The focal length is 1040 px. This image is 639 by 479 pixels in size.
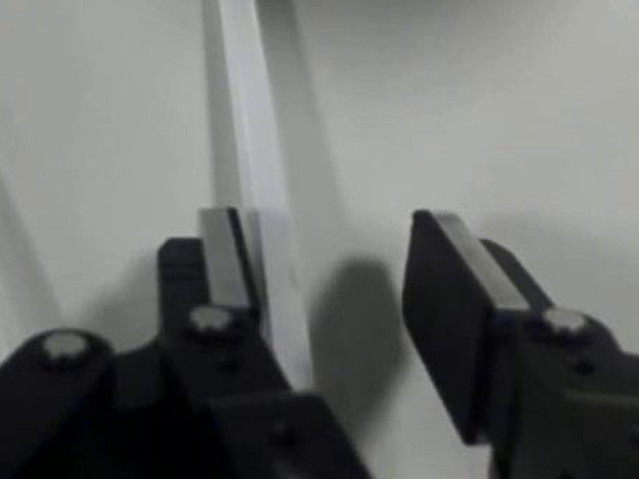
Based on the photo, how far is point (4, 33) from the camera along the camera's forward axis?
184 millimetres

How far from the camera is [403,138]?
0.198 m

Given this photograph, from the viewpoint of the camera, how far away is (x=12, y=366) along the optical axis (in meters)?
0.114

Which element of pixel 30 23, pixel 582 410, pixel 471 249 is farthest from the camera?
pixel 30 23

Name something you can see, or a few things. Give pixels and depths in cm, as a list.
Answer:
- straight white plastic cutlery handle (248, 58): 18.9 cm

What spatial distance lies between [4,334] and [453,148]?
0.295 ft

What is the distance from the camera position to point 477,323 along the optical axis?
14.8 cm

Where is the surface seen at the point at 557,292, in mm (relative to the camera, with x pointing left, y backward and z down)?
(-43, -205, 9)

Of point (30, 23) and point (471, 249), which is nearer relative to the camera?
point (471, 249)

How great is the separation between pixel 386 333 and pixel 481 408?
2.00 inches

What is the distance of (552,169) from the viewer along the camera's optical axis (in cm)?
20.4

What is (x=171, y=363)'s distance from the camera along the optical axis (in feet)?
0.409

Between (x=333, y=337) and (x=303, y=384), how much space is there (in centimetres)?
1.1

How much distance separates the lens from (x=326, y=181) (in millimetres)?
196

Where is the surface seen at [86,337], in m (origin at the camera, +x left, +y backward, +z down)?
(0.027, -0.119, 0.011)

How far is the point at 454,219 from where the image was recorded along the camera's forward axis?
171 millimetres
